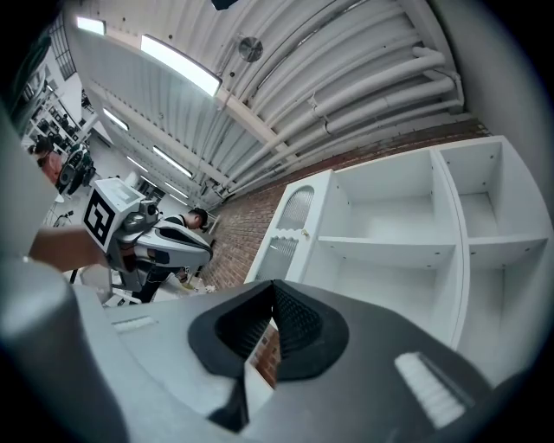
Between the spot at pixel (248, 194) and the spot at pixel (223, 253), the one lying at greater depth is the spot at pixel (248, 194).
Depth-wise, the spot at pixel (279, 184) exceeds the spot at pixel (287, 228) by 3.5 ft.
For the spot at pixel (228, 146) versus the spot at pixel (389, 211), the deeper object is the spot at pixel (228, 146).
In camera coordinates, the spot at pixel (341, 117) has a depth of 2.5 ft.
